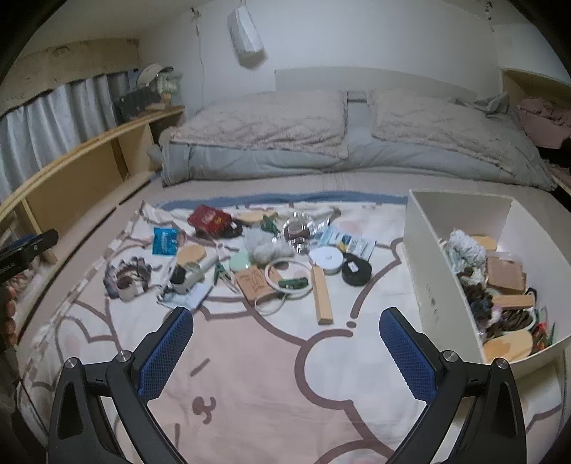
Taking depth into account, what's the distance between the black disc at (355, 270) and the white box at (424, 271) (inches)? ~4.4 inches
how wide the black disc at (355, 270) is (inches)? ~2.0 inches
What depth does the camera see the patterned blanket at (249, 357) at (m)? ~0.250 metres
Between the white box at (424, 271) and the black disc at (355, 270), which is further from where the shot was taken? the black disc
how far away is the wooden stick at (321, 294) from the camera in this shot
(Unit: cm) ~30.6 centimetres
